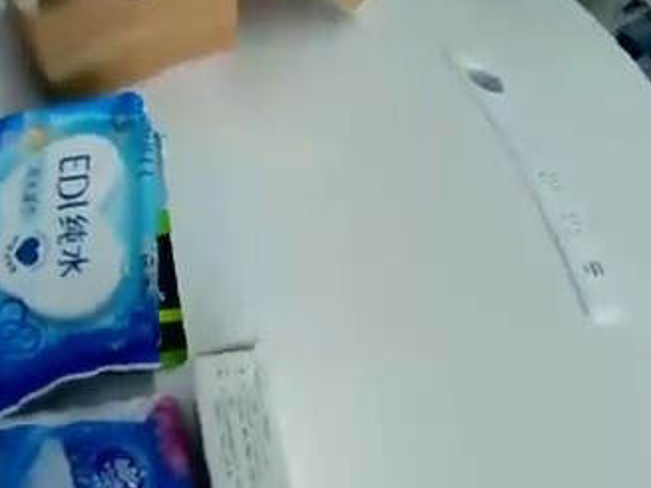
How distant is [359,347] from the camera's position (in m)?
0.218

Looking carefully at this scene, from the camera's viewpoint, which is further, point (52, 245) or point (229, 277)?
point (229, 277)

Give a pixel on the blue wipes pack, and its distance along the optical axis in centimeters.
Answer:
[60, 277], 16.7 centimeters

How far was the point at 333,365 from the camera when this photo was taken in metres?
0.210

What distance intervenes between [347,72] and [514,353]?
0.826 ft

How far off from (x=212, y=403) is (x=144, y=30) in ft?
0.859

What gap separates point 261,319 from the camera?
0.214 meters

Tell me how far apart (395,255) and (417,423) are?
0.099 m

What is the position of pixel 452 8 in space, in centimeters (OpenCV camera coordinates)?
(17.1, -31.4, 47.2)

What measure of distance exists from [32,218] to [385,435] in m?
0.213

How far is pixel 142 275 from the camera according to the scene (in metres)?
0.179

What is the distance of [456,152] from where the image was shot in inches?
12.41

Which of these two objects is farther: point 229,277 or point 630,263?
point 630,263

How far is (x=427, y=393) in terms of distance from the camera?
0.213 metres

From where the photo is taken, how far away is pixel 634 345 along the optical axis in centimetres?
27.2

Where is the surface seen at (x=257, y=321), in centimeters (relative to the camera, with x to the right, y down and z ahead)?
(-3.5, 4.0, 21.3)

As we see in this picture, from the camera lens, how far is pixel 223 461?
12.2 centimetres

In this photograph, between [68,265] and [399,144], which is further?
[399,144]
